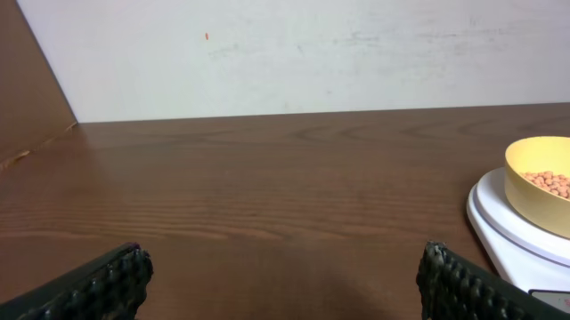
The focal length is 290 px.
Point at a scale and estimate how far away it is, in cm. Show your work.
Position in the image: (527, 250)
Endpoints: (497, 270), (542, 229)
Span in the image = sqrt((542 - 497)^2 + (270 - 229)^2) = 61 px
Real span: about 5.5 cm
Distance from the camera = focal length * real span / span in the image = 290 * 5.5 / 61 = 26.1 cm
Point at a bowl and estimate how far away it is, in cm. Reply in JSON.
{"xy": [537, 155], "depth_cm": 29.9}
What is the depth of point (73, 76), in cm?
59.7
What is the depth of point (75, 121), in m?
0.650
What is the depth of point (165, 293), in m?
0.270
